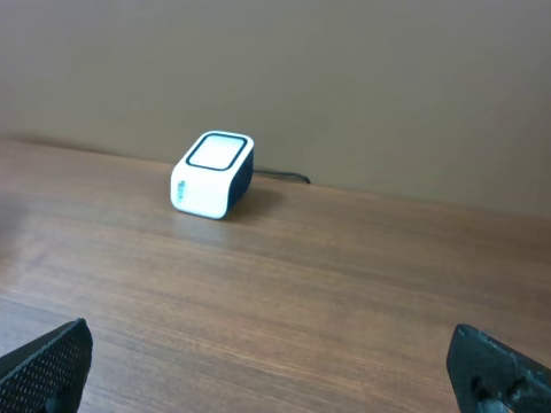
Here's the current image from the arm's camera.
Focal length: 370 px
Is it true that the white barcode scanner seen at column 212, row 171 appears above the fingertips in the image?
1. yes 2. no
1. yes
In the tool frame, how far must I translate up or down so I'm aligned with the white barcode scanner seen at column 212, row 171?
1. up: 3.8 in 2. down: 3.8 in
2. down: 3.8 in
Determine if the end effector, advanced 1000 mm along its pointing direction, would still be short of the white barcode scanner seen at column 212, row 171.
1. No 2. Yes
1. No
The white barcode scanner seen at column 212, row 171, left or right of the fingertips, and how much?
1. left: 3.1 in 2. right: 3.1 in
1. left: 3.1 in
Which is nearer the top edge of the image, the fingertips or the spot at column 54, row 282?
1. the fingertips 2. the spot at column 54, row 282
2. the spot at column 54, row 282
